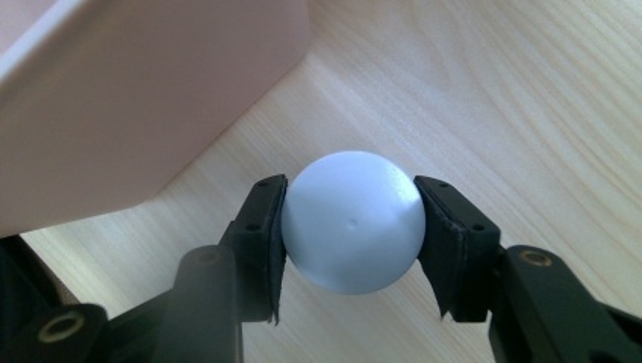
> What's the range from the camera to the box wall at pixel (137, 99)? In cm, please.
9.4 cm
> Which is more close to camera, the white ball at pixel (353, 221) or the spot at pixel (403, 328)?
the white ball at pixel (353, 221)
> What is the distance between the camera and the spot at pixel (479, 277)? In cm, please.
7.2 cm
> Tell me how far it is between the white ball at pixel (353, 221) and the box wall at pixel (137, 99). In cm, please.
7.1 cm
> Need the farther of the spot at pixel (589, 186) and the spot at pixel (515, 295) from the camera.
the spot at pixel (589, 186)
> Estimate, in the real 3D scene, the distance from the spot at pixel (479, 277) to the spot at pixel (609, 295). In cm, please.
16.6 cm
